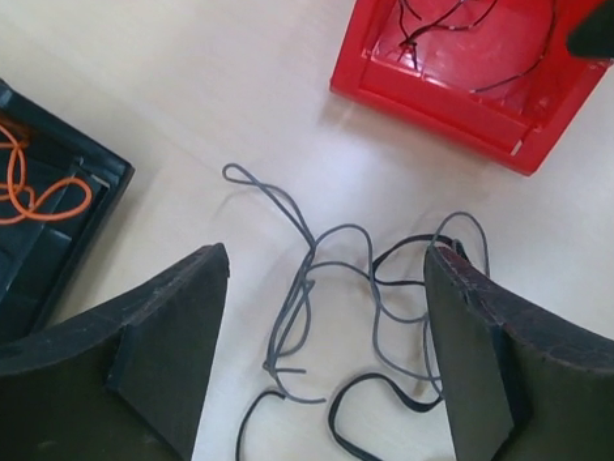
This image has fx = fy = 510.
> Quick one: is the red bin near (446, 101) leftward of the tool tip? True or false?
False.
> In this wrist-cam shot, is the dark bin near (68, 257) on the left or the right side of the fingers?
left
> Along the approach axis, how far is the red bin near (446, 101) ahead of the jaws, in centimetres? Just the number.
12.4
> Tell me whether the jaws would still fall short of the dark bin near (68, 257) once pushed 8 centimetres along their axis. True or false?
False.
